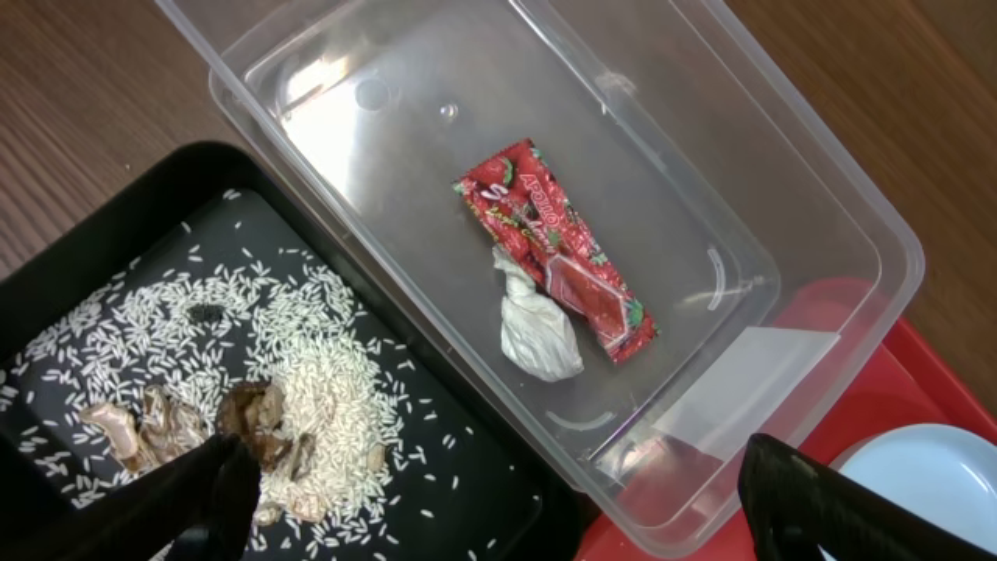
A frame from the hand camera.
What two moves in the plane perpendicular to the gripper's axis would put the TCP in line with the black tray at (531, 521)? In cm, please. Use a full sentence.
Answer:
It's 1.8 cm right and 16.8 cm down in the gripper's frame.
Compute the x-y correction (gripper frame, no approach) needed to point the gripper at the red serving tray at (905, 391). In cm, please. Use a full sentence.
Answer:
It's 26.7 cm right and 13.8 cm down in the gripper's frame.
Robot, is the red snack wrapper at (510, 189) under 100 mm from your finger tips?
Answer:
nope
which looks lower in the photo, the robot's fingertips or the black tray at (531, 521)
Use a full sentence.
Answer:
The black tray at (531, 521) is lower in the photo.
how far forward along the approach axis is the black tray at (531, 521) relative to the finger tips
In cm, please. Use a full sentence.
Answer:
The approach-axis offset between the TCP and the black tray at (531, 521) is 12.0 cm.
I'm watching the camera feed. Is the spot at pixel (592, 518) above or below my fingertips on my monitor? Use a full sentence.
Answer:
In the image, the spot at pixel (592, 518) is below the fingertips.
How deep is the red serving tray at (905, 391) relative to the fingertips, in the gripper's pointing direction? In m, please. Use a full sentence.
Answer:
The fingertips would come level with the red serving tray at (905, 391) after a forward move of 0.194 m.
